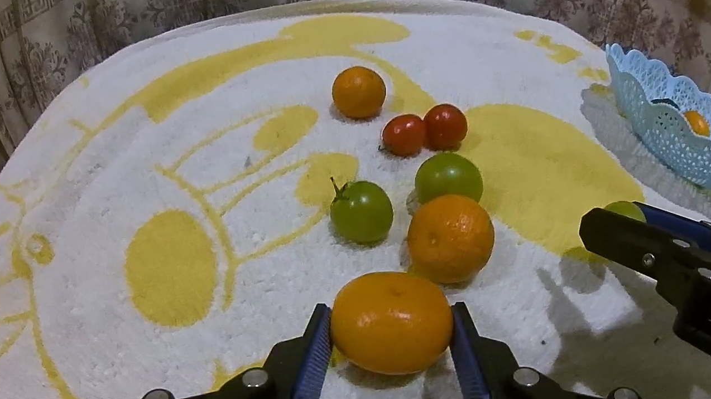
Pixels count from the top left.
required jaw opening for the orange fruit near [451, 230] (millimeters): 38
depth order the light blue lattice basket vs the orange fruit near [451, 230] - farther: light blue lattice basket
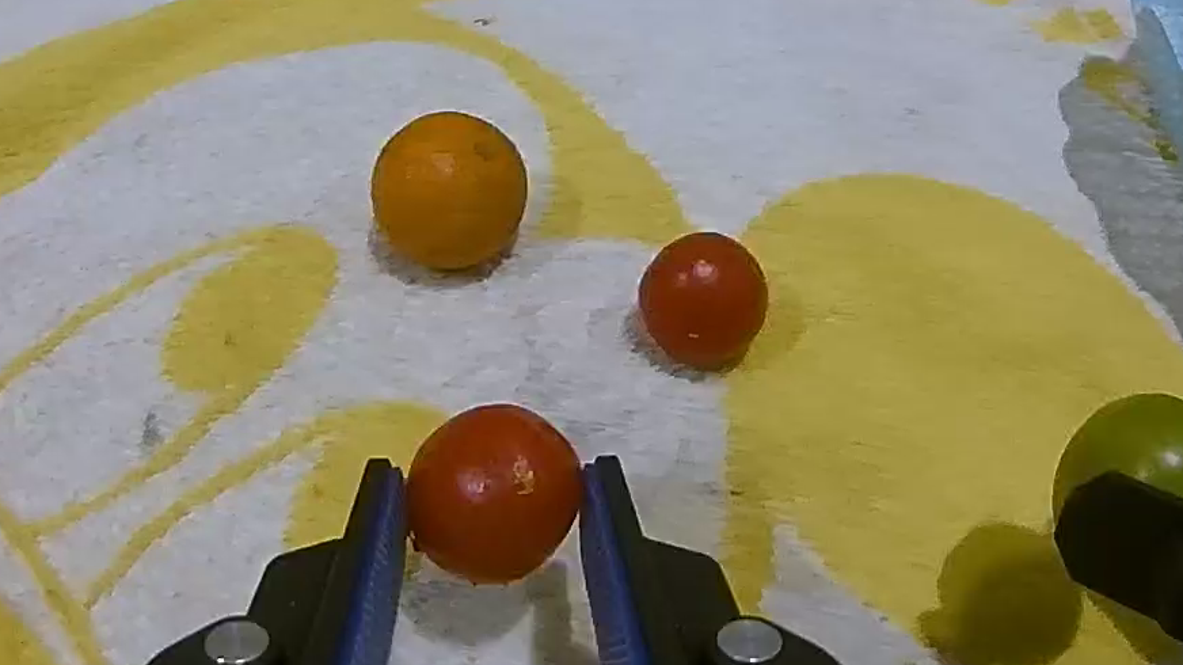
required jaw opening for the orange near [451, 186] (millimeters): 37
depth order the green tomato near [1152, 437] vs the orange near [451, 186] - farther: orange
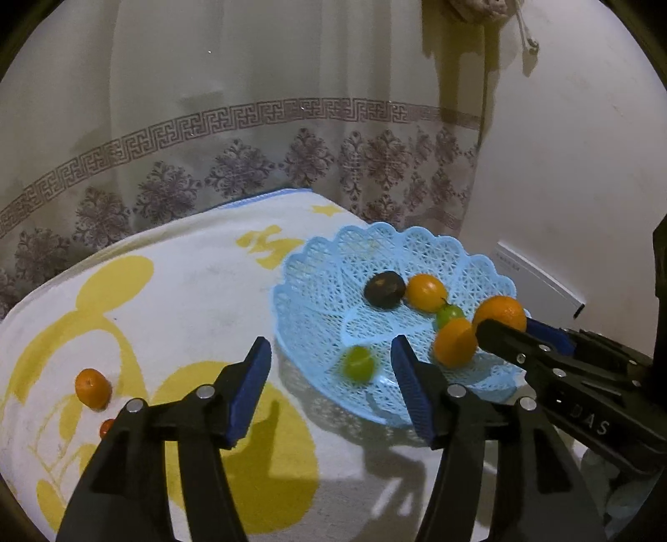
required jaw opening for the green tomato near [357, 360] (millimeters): 23
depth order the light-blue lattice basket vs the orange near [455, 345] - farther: light-blue lattice basket
